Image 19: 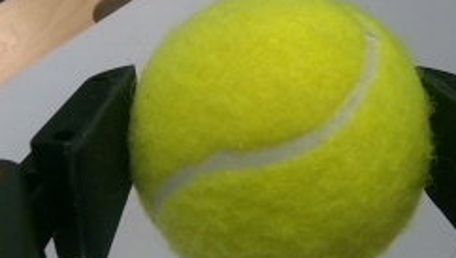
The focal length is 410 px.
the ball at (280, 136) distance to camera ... 3.0 in
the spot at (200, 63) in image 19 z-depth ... 3.3 in
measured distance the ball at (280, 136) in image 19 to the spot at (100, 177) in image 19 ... 1.5 in
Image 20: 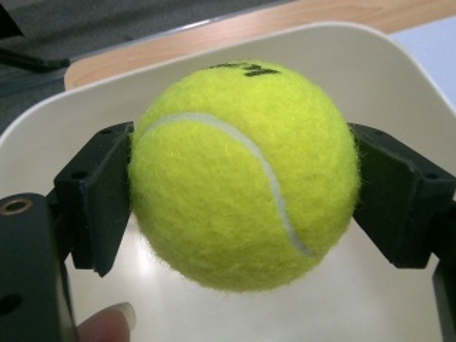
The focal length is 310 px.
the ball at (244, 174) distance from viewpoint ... 3.1 in
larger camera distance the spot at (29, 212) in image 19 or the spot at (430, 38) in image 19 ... the spot at (430, 38) in image 19
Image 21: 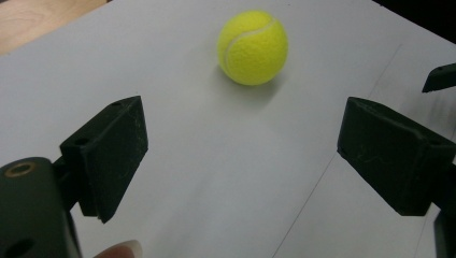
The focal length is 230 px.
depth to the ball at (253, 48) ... 7.6 in
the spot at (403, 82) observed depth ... 11.0 in
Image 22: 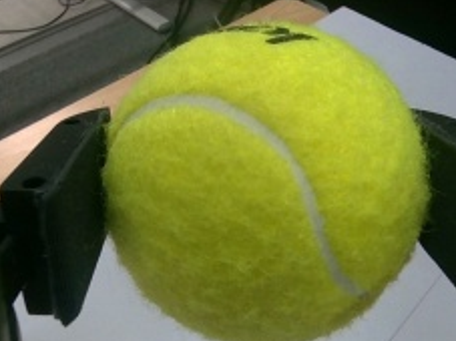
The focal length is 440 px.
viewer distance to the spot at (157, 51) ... 68.5 in
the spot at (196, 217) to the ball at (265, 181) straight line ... 0.6 in
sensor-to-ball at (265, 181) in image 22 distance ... 3.0 in
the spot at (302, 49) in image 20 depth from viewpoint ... 5.9 in
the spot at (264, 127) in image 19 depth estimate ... 3.0 in
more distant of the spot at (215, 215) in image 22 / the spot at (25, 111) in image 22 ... the spot at (25, 111) in image 22
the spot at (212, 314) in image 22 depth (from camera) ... 3.4 in
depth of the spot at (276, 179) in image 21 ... 7.9 in
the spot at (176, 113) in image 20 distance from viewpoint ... 3.4 in
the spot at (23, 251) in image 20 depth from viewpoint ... 2.3 in
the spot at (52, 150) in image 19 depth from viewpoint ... 3.0 in
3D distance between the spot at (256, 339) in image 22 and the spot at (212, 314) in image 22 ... 0.4 in
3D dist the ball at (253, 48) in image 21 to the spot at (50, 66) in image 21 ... 7.6 in
